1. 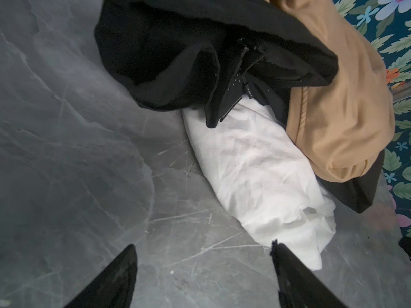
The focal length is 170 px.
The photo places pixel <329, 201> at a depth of 11 inches.
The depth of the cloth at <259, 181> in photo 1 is 7 inches.
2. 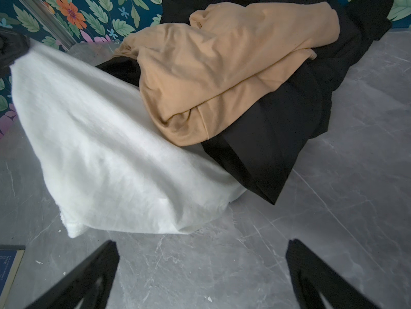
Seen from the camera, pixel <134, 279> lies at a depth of 10 inches.
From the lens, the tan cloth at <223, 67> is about 8 inches away.
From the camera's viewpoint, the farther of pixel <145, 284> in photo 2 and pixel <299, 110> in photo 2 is pixel <145, 284> in photo 2.
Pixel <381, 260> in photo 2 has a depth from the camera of 8 inches.
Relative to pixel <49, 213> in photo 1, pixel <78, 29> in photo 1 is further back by 2 inches.
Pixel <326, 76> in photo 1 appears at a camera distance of 6 inches.
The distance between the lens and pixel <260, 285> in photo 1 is 8 inches.
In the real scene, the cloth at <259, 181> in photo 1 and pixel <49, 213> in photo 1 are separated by 7 inches, point to point.
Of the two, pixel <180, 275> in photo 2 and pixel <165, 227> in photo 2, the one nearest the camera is pixel <165, 227> in photo 2.
